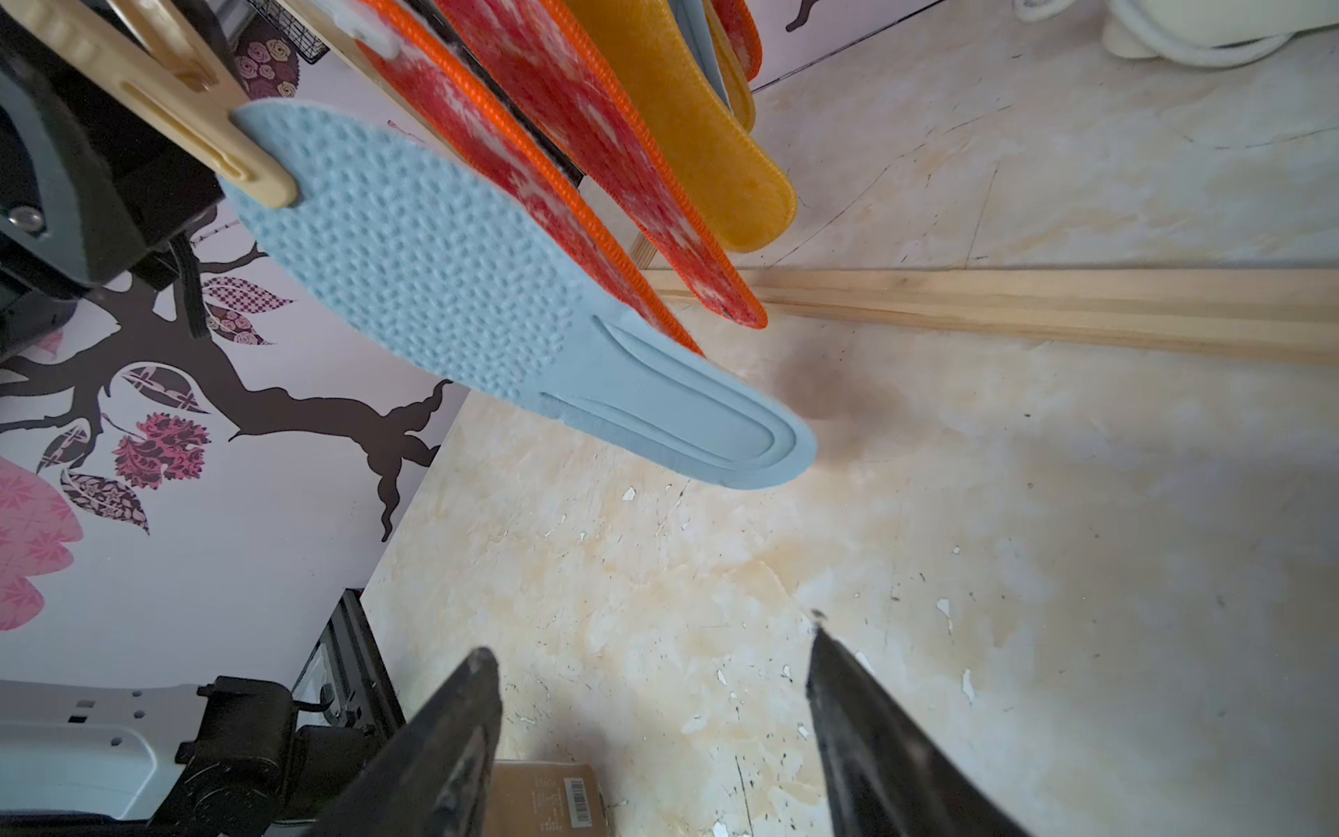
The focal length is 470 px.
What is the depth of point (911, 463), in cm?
23.9
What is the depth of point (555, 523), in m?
0.422
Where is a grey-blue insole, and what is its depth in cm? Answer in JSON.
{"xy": [402, 239], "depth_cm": 12.9}
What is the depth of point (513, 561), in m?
0.441
